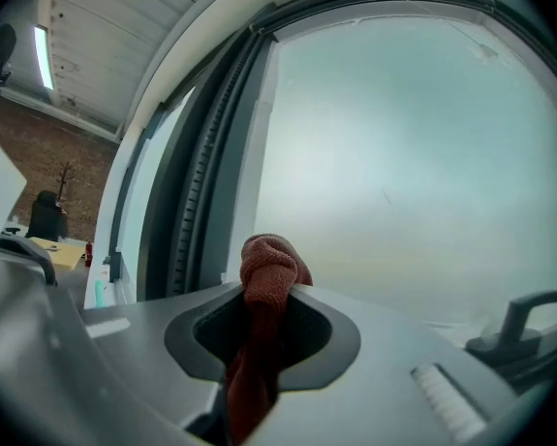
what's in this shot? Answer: A wrist-camera view of a gripper holding a reddish-brown cloth in front of a large frosted or hazy glass pane, with a room and brick wall off to the left.
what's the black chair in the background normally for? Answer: Sitting on
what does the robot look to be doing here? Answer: Probably wiping the glass
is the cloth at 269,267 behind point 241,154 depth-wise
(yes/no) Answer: no
